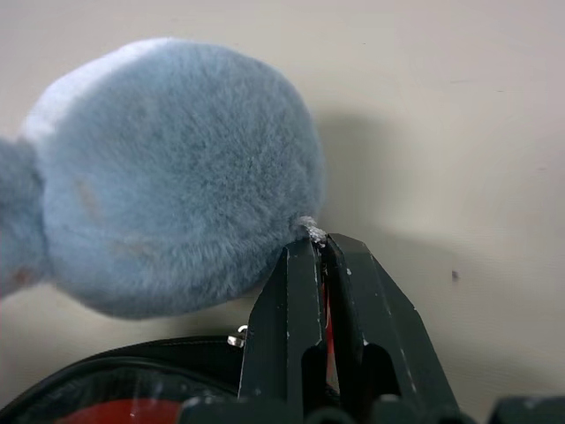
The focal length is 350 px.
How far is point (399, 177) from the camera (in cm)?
13.7
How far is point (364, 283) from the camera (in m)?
0.069
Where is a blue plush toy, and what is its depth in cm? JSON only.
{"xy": [161, 172], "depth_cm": 7.6}
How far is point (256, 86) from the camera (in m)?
0.083
